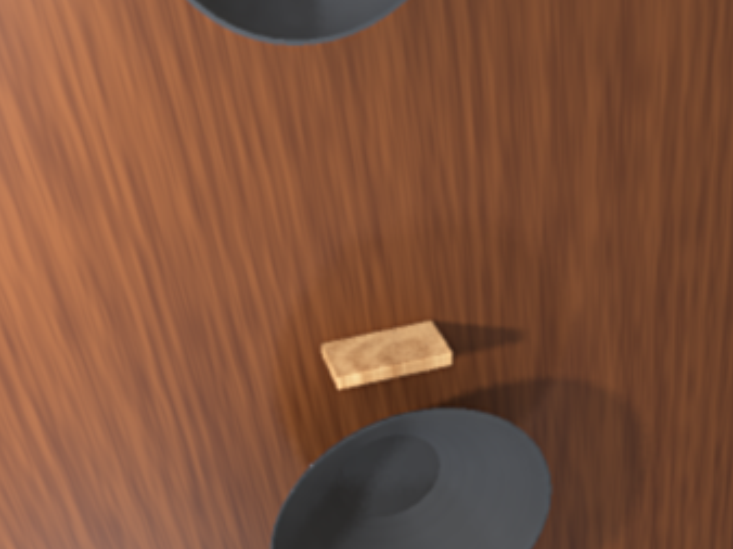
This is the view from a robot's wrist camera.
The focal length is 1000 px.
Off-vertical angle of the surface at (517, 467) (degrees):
46
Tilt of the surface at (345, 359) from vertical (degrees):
0
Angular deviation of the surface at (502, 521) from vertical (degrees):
47
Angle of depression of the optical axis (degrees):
56
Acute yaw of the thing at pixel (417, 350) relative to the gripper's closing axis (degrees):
5
